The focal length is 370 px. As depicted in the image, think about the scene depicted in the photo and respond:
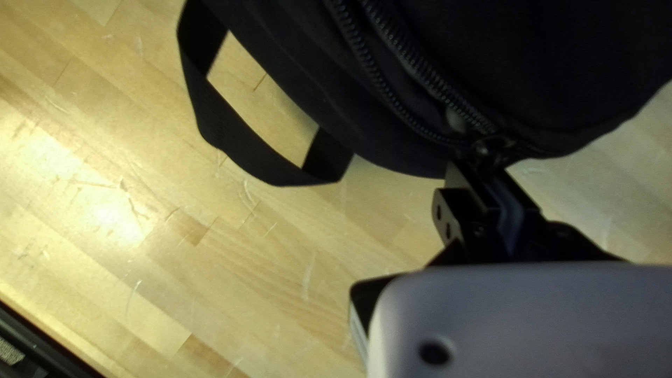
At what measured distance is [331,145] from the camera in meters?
0.247

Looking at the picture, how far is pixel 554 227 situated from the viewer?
11.5 centimetres

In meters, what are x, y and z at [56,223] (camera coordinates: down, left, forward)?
(0.029, 0.201, 0.270)

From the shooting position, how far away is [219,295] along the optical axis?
10.70 inches

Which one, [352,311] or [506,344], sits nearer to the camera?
[506,344]

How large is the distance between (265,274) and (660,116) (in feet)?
0.951

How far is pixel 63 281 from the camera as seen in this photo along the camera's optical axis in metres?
0.276

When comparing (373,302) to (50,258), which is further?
(50,258)

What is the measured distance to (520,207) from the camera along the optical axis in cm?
12.0

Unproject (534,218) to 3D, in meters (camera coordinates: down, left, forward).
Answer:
(0.011, -0.065, 0.117)

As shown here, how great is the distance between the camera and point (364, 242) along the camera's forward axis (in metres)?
0.262

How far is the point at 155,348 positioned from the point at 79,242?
97 millimetres

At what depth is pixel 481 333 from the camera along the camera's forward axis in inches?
2.59

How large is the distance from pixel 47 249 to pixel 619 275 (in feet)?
1.101

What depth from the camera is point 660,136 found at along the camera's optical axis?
24.6 cm

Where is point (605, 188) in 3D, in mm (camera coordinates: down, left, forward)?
(3, -188, 251)

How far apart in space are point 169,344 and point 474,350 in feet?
0.905

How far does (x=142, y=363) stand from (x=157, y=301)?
0.170 feet

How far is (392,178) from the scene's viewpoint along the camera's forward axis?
256mm

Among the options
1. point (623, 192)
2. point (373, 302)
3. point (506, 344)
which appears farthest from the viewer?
point (623, 192)

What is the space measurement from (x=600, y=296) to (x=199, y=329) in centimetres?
26.8

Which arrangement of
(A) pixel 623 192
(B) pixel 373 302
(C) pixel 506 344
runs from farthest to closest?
(A) pixel 623 192
(B) pixel 373 302
(C) pixel 506 344

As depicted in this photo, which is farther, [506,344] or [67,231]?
[67,231]
